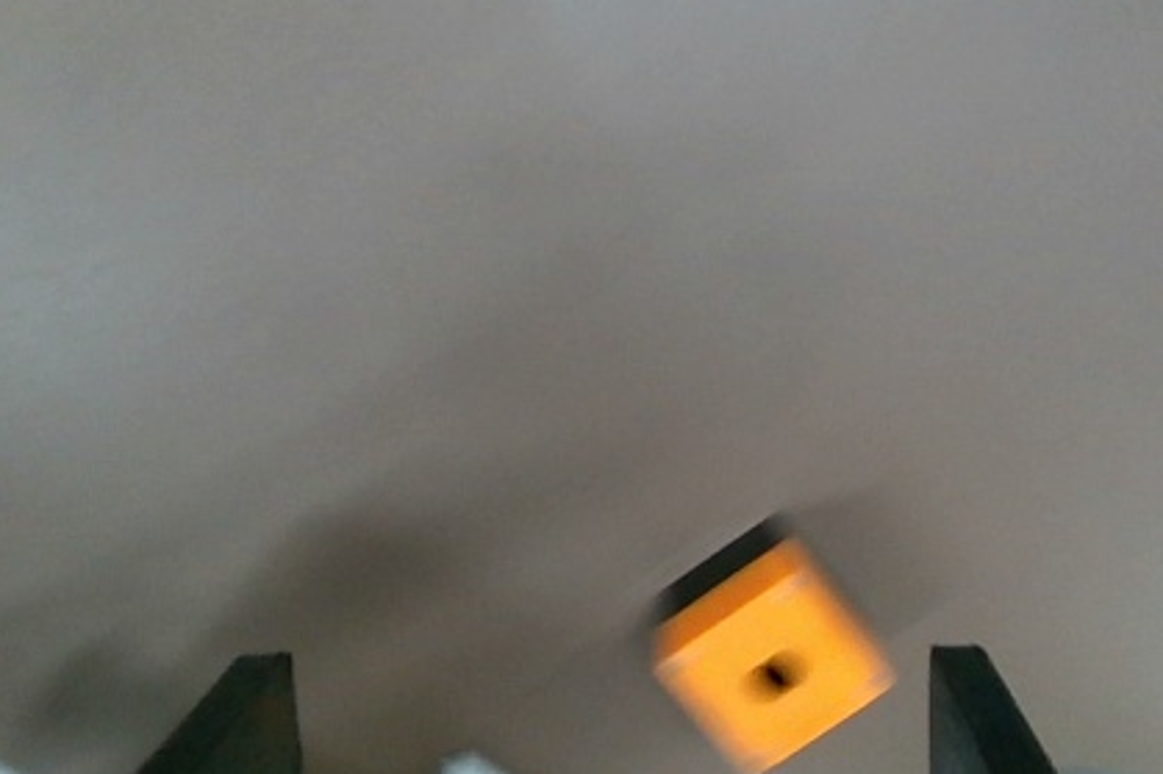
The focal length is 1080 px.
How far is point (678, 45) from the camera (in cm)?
48.5
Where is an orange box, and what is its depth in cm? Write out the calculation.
Pixel: (761, 650)
Opposite edges: (697, 567), (822, 733)
Apparent span = sqrt((822 - 697)**2 + (733 - 567)**2) = 208 px
Physical span ~ 9.9 cm
Distance from the camera = focal length * physical span / apparent span = 1080 * 9.9 / 208 = 51.4 cm
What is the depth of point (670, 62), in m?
0.487
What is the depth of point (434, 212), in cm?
49.9
